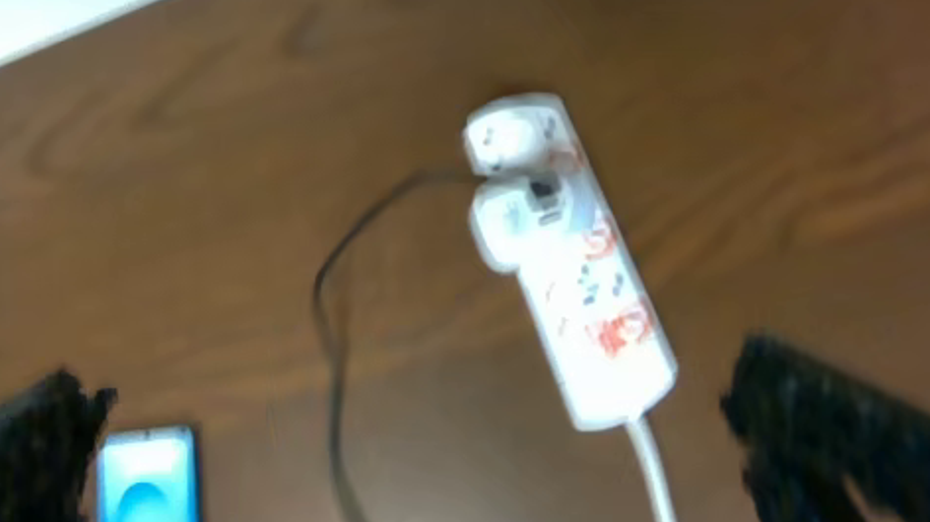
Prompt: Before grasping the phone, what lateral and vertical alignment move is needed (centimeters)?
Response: left by 16.8 cm and down by 29.7 cm

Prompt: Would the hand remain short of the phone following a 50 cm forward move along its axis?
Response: no

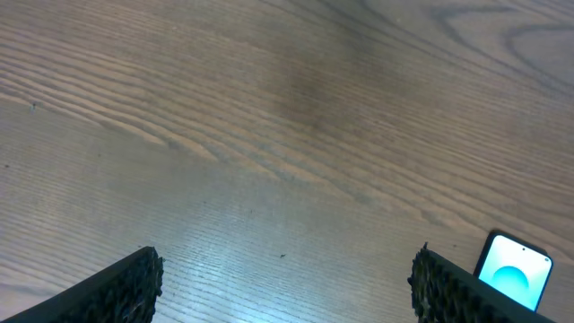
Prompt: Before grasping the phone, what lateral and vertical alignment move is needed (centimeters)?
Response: right by 25.4 cm and down by 17.4 cm

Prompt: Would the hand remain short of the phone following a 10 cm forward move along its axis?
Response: yes

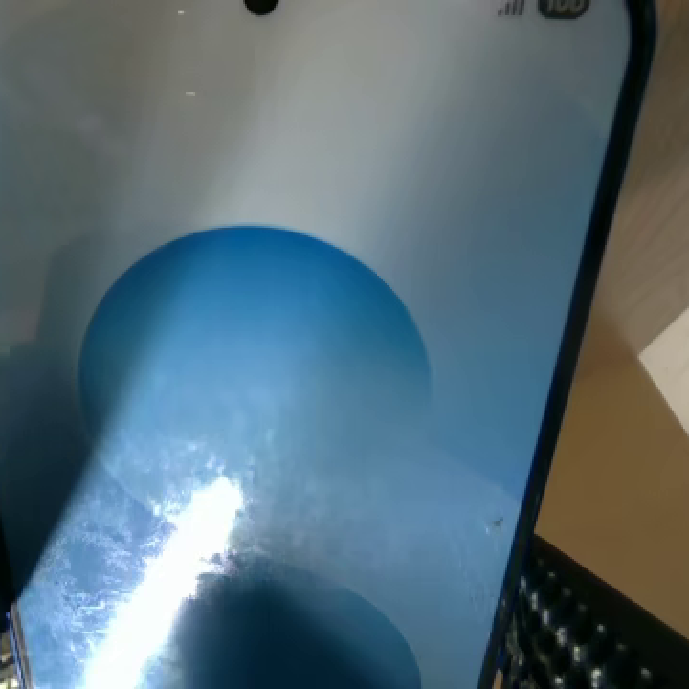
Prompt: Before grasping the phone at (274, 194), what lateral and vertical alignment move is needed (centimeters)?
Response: right by 0.3 cm and up by 5.7 cm

